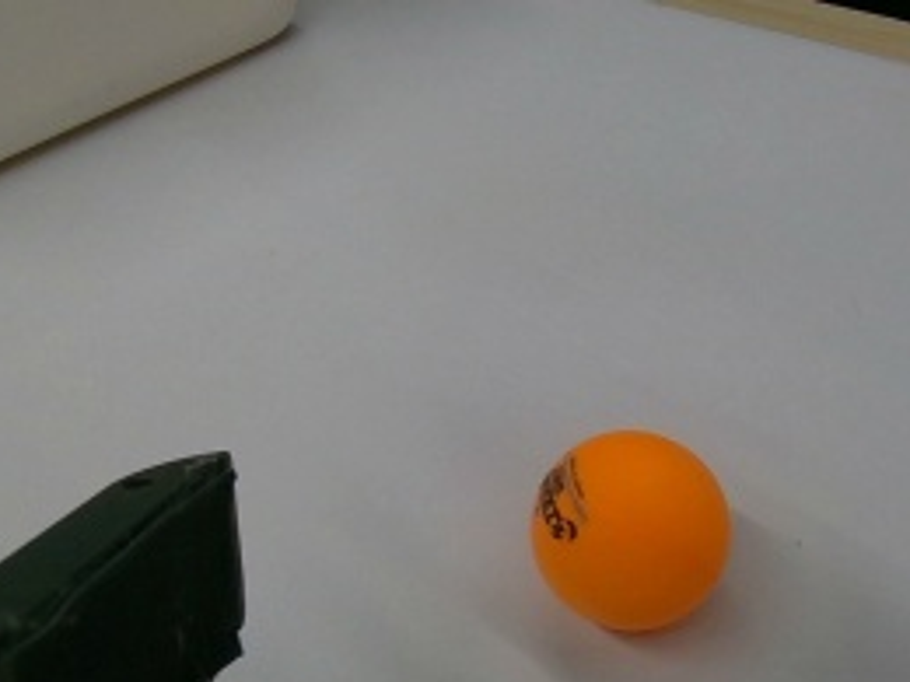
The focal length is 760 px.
**Question:** narrower than 5 cm, the ball? True or false?
**Answer:** true

